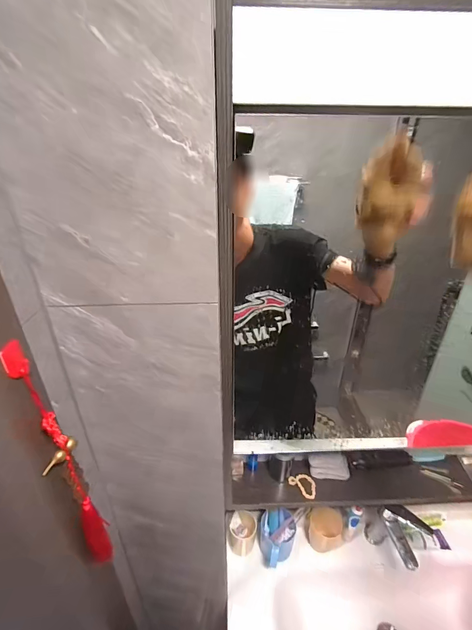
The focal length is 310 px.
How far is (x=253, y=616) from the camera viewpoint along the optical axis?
0.71 m

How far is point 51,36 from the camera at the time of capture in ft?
0.79

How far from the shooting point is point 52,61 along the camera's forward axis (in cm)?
24.7

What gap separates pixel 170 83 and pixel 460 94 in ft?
2.32

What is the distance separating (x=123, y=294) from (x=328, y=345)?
193.1cm

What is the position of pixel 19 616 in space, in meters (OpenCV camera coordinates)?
(-0.672, 0.935, 0.947)

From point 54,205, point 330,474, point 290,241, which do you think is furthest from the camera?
point 290,241

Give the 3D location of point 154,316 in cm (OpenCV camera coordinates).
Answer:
(-9.3, 0.2, 35.8)

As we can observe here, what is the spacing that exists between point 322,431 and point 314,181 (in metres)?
1.56

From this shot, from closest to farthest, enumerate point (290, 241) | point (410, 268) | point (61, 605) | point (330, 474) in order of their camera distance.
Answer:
point (330, 474) → point (290, 241) → point (61, 605) → point (410, 268)

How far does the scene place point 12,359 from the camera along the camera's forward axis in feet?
0.84

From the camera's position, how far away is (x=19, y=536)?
0.96m

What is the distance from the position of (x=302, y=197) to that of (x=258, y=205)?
227mm

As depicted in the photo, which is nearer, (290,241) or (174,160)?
(174,160)

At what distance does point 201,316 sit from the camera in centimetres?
35.4

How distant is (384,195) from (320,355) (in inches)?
67.64

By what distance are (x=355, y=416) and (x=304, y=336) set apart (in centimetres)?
126.8

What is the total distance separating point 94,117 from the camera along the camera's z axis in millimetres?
263

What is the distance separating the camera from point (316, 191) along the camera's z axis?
59.91 inches

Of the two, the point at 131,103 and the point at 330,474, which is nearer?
the point at 131,103

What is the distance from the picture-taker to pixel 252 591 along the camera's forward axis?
0.73 metres

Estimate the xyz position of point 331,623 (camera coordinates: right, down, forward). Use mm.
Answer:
(226, 732, 729)

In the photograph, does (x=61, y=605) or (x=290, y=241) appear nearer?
(x=290, y=241)
